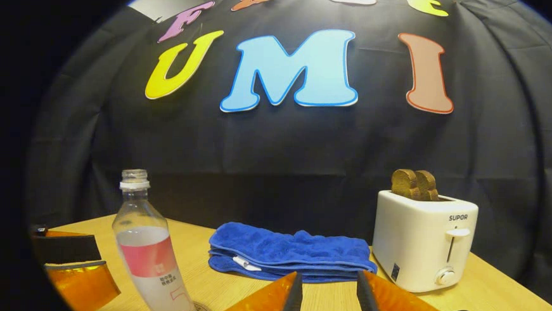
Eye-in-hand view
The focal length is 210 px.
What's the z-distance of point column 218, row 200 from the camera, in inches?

20.4 inches or so.

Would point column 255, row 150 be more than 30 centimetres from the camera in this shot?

yes

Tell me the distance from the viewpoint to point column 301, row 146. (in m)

Somewhere near 0.464 metres.

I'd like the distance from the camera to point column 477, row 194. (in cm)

It's about 32.6 centimetres away.

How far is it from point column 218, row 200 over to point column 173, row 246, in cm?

Around 18.5 centimetres, point to point.

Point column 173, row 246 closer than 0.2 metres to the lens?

no

